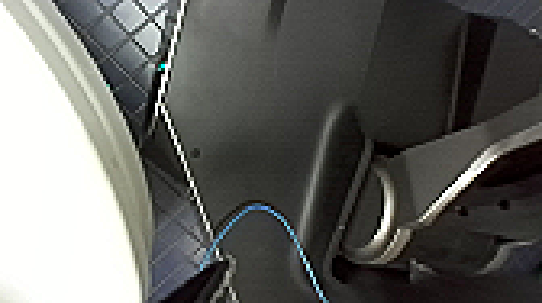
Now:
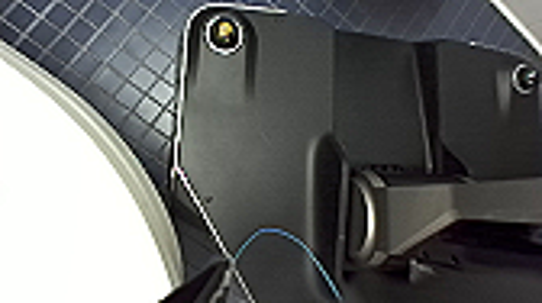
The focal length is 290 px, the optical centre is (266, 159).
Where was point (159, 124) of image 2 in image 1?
[141, 37]
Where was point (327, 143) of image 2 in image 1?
[351, 115]
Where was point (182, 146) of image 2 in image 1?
[171, 78]
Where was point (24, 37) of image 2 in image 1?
out of view
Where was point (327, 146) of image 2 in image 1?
[350, 119]
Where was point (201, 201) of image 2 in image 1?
[185, 154]
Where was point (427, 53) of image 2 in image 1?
[483, 30]
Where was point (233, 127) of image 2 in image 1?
[242, 67]
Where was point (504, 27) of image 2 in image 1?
out of view
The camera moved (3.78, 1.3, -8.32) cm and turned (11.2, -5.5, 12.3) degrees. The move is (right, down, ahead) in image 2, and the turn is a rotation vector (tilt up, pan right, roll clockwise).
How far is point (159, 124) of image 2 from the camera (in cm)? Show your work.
Match in image 1: (141, 37)
Lens distortion: small
Without the rotation = (141, 37) rotated by (-11.2, 5.5, -12.3) degrees = (163, 126)
Disparity in x = 163 - 159 = 4 px, too small to triangulate
Depth ≈ 68.2 cm
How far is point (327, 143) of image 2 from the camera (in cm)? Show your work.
Match in image 1: (351, 115)
Lens distortion: small
Without the rotation = (351, 115) rotated by (-11.2, 5.5, -12.3) degrees = (375, 151)
Disparity in x = 375 - 327 = 48 px
Pixels from centre = 375 - 266 = 109 px
Depth = (focal length · move right - pixels from centre · move ahead) / disparity = (290 · 3.78 - 109 · (-8.32)) / 48 = (1096.2 - (-906.88)) / 48 = 2003.08 / 48 = 41.7 cm
